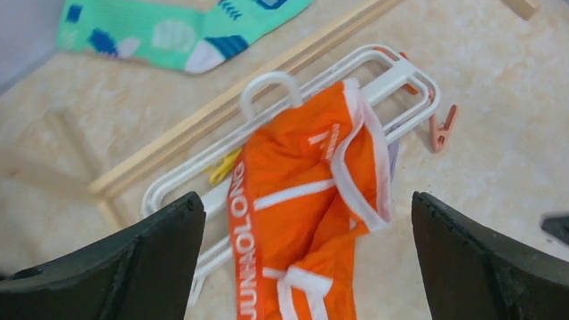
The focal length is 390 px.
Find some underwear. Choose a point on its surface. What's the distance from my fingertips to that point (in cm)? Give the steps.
Where the fingertips would meet: at (306, 202), depth ≈ 14.9 cm
Underwear: at (297, 233), depth ≈ 40.0 cm
Ahead = object depth − fingertip depth = 40.0 − 14.9 = 25.1 cm
Right of the fingertips ≈ -1.0 cm
Down from the fingertips ≈ 6.5 cm
Distance = √(ahead² + right² + down²) = √(25.1² + (-1.0)² + 6.5²) = 25.9 cm
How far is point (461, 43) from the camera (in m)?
0.52
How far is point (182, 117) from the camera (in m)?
0.50
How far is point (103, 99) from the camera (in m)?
0.51
